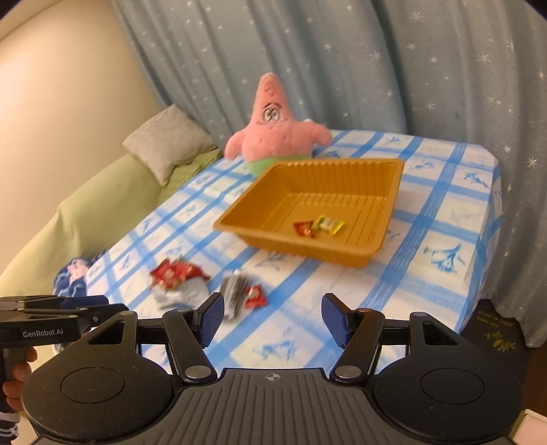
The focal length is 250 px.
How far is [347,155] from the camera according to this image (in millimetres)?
593

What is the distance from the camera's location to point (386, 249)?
341 millimetres

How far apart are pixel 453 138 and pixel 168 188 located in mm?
1302

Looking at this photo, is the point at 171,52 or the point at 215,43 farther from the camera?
the point at 171,52

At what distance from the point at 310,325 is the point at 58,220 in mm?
1549

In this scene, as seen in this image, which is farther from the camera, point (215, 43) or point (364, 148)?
point (215, 43)

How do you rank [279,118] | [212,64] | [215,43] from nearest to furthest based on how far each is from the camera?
[279,118], [215,43], [212,64]

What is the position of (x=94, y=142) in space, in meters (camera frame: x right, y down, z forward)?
(-1.186, -0.628, 1.317)

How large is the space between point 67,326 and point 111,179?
4.775 feet

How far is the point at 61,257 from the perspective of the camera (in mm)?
1139

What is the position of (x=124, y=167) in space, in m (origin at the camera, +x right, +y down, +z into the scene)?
(-0.892, -0.421, 1.322)

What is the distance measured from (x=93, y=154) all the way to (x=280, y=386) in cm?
184.2

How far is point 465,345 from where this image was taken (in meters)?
0.058

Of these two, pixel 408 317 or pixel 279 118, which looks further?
pixel 279 118

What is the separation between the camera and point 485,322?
0.750m

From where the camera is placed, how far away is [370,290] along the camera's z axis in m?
0.305

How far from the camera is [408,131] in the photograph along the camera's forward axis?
2.097 ft

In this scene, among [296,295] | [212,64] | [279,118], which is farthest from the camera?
[212,64]

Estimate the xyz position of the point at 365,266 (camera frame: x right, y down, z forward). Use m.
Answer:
(0.127, 0.040, 0.335)

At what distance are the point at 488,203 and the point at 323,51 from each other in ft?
2.232

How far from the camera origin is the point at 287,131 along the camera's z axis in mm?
522

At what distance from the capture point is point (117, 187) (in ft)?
4.271

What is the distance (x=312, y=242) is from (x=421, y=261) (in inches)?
5.99
